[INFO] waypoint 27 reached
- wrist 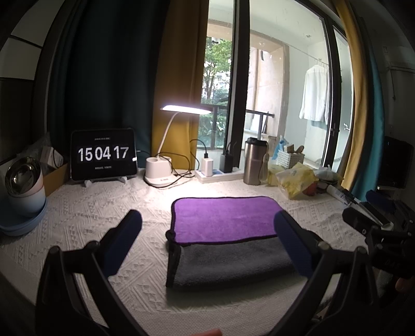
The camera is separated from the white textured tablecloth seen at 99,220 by 28.2 cm.
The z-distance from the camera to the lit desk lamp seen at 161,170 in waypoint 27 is 52.8 cm.
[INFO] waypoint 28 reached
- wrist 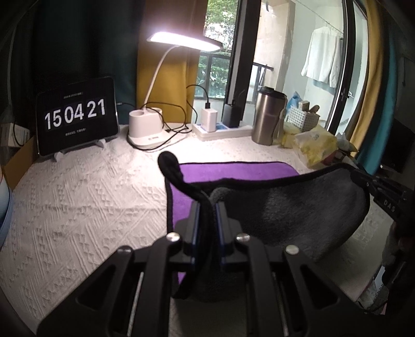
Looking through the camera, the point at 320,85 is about 140.6 cm away.
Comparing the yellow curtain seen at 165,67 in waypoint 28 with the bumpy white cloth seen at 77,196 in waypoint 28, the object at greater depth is the yellow curtain.
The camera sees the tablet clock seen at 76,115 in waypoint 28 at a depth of 29.3 cm.
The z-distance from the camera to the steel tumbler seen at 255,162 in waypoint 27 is 53.5 cm.
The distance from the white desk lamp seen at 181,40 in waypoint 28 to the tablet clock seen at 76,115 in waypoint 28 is 31.6 cm.
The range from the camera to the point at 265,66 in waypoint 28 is 189.4 cm.
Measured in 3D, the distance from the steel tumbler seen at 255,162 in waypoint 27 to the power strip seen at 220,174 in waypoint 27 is 13.2 cm.
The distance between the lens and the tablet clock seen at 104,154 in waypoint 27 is 46.3 cm.
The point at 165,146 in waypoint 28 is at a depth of 38.2 cm.
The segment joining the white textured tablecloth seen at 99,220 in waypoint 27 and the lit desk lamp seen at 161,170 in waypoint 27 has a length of 28.2 cm.
